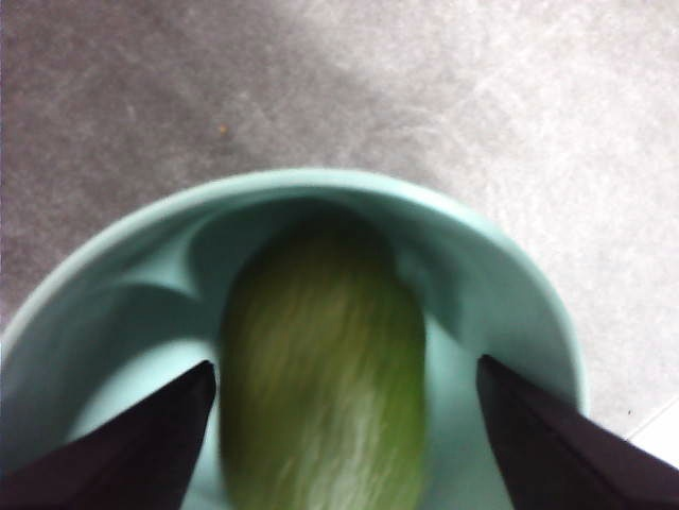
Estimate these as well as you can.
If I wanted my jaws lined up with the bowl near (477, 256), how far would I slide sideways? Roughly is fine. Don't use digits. right by three centimetres
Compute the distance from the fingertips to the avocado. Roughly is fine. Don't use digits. three centimetres
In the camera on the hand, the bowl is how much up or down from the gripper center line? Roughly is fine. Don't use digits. up by three centimetres
